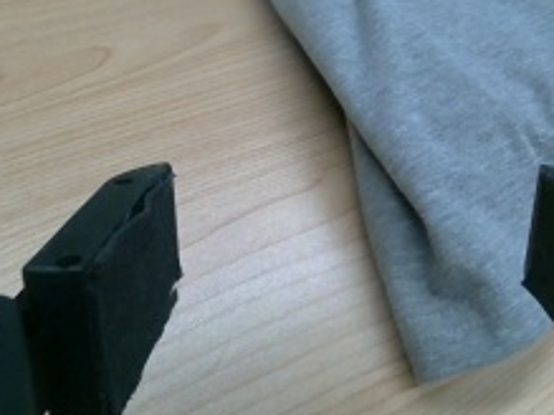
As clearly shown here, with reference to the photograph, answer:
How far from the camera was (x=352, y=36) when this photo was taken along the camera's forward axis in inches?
8.08

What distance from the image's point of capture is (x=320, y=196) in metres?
0.202

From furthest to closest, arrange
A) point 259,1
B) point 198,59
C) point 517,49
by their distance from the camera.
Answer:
1. point 259,1
2. point 198,59
3. point 517,49

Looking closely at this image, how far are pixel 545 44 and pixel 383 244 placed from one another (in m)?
0.105

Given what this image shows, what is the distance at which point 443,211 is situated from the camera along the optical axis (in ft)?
0.542

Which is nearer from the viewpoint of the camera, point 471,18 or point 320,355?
point 320,355

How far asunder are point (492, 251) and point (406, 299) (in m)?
0.030

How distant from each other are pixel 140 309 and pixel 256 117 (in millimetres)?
143

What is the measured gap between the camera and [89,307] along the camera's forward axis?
0.234 feet

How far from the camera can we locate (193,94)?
0.221 m

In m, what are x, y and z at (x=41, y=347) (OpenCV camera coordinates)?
(-0.030, 0.018, 0.073)

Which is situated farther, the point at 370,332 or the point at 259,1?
the point at 259,1

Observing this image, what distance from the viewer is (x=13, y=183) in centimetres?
18.8

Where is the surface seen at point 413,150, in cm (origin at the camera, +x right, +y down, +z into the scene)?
(4.4, -1.8, 17.5)

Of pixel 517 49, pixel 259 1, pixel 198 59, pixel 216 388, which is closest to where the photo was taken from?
pixel 216 388

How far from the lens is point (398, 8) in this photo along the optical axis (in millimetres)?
210

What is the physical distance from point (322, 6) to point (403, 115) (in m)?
0.064

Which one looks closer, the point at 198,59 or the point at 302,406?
the point at 302,406

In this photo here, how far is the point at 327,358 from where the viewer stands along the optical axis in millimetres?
169

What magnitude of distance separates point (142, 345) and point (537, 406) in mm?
135

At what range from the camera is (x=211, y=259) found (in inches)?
7.15

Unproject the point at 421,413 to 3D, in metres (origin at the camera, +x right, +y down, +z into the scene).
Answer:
(0.042, 0.060, 0.163)
